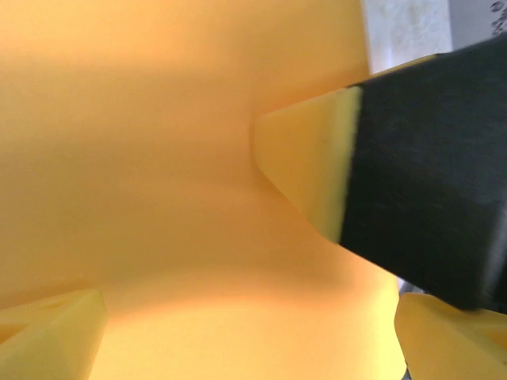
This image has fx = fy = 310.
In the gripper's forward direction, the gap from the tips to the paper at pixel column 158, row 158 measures 34 mm.
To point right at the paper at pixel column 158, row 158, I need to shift 32 mm to the left and 35 mm up.
